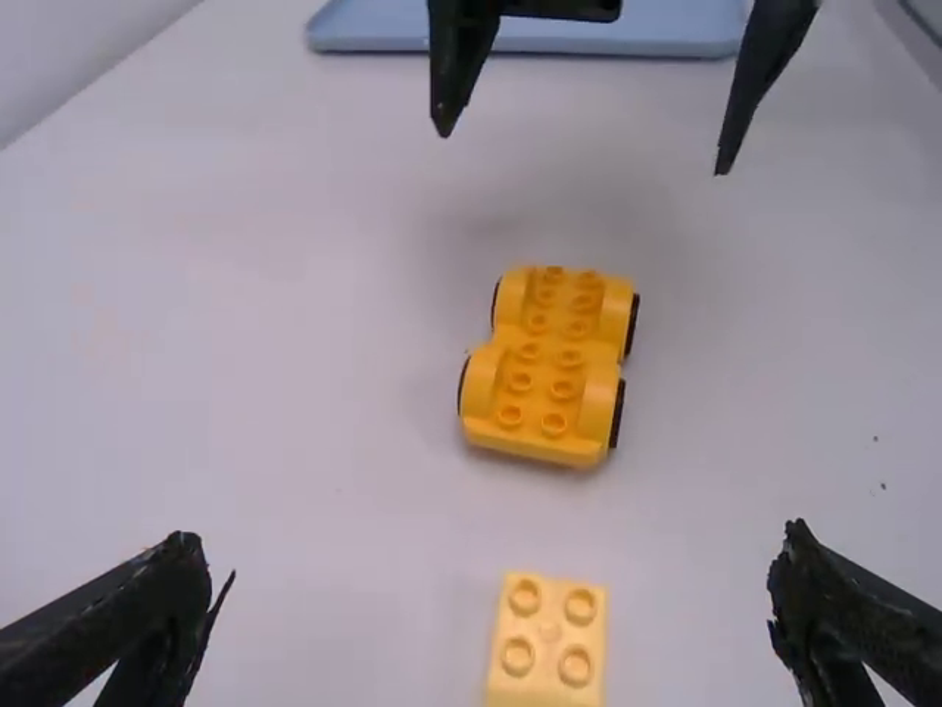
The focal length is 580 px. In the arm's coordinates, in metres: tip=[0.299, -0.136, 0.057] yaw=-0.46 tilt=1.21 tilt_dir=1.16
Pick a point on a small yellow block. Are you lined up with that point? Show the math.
Small yellow block: at (548, 648)
Going straight down, the gripper lands at: (524, 686)
Offset right in the picture ≈ 0.008 m
Offset up in the picture ≈ 0.009 m
Picture right, in the arm's axes = (cos(yaw), sin(yaw)) = (cos(-0.46), sin(-0.46)) = (0.896, -0.444)
Picture up, in the arm's axes = (-sin(yaw), cos(yaw)) = (0.444, 0.896)
Move = offset right * picture right + offset up * picture up = 0.008 * (0.896, -0.444) + 0.009 * (0.444, 0.896) = (0.011, 0.005) m
New position = tip + move = (0.299, -0.136) + (0.011, 0.005) = (0.310, -0.131) m
Distance to move = sqrt(0.011^2 + 0.005^2) = 0.012 m
Lined up (within 0.02 m)? 0.012 < 0.02, so yes
